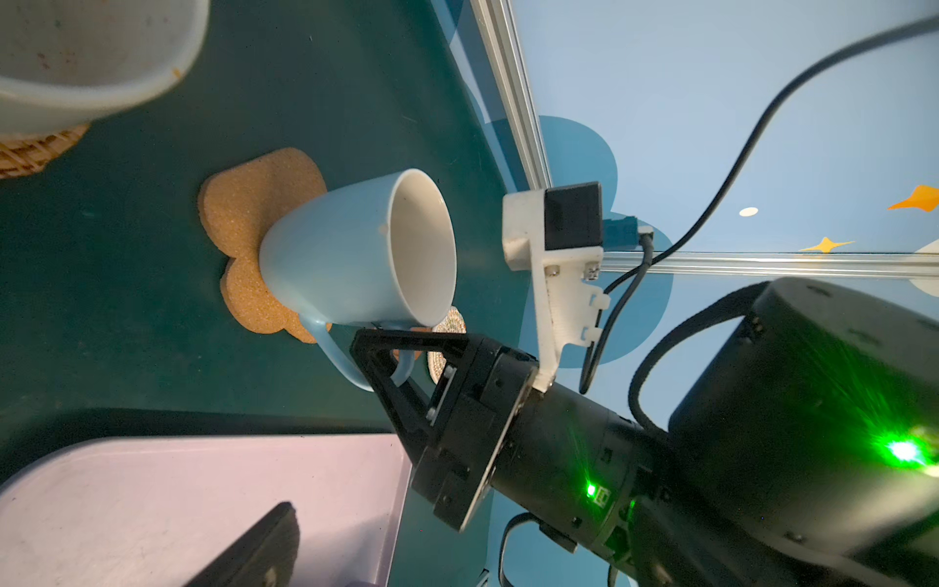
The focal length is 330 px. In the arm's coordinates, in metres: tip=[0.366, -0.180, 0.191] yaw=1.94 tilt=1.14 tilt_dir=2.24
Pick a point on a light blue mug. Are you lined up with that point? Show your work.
Light blue mug: pixel (336, 255)
Where the gripper would land if lowered straight down: (152, 400)
Gap right in the picture ≈ 0.049 m
Gap up in the picture ≈ 0.067 m
Picture right, in the arm's axes = (cos(yaw), sin(yaw)) = (cos(1.94), sin(1.94)) = (-0.361, 0.933)
Picture up, in the arm's axes = (-sin(yaw), cos(yaw)) = (-0.933, -0.361)
Move = gap right × picture right + gap up × picture up = 0.049 × (-0.361, 0.933) + 0.067 × (-0.933, -0.361) = (-0.080, 0.022) m
Target = tip + move = (0.366, -0.180) + (-0.080, 0.022) = (0.286, -0.158) m
Distance to move = √((-0.080)² + 0.022²) = 0.083 m
Lined up (within 0.02 m)? 0.083 ≥ 0.02, so no
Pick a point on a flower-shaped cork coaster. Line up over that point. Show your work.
Flower-shaped cork coaster: pixel (255, 204)
Where the gripper would land if lowered straight down: (152, 400)
Gap right in the picture ≈ 0.060 m
Gap up in the picture ≈ 0.096 m
Picture right, in the arm's axes = (cos(yaw), sin(yaw)) = (cos(1.94), sin(1.94)) = (-0.361, 0.933)
Picture up, in the arm's axes = (-sin(yaw), cos(yaw)) = (-0.933, -0.361)
Move = gap right × picture right + gap up × picture up = 0.060 × (-0.361, 0.933) + 0.096 × (-0.933, -0.361) = (-0.111, 0.021) m
Target = tip + move = (0.366, -0.180) + (-0.111, 0.021) = (0.255, -0.159) m
Distance to move = √((-0.111)² + 0.021²) = 0.113 m
Lined up to begin with (within 0.02 m)? 0.113 ≥ 0.02, so no
